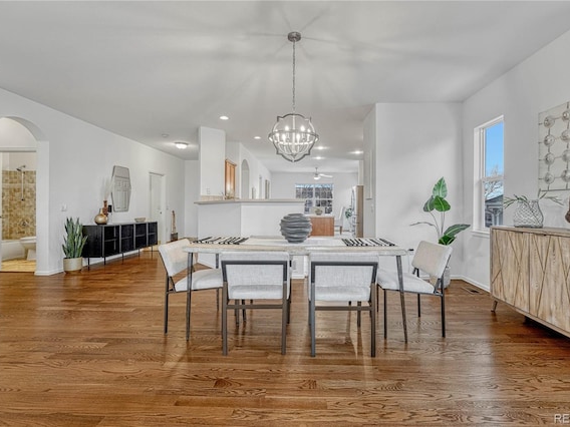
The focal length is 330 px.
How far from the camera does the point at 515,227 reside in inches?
118

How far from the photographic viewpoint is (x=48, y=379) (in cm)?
212

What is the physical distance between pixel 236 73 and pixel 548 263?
3.58 metres

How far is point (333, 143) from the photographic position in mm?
7814

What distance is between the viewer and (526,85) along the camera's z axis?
341 centimetres

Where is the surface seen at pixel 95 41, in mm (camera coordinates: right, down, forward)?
(-1758, -1606, 3141)

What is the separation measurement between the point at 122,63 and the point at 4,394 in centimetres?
313

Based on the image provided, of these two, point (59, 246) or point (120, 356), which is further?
point (59, 246)

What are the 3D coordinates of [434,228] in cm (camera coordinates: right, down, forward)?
(223, 22, 483)

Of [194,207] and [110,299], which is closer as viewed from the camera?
[110,299]

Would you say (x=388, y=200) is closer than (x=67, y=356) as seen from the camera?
No

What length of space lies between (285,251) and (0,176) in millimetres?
6956

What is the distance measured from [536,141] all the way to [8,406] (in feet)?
15.3

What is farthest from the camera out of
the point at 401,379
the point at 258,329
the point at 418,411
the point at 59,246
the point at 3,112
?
the point at 59,246

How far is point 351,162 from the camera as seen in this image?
1106cm

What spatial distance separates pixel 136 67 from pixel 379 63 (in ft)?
8.76

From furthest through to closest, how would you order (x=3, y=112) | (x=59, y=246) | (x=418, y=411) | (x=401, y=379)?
(x=59, y=246) > (x=3, y=112) > (x=401, y=379) > (x=418, y=411)

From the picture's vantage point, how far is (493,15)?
8.52ft

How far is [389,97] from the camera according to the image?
4.61 metres

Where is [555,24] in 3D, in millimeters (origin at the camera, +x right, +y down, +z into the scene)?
(2324, -1624, 2729)

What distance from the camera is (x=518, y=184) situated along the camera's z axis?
3.55 meters

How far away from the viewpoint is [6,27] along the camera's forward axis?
294 cm

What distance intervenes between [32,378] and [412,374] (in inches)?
95.0
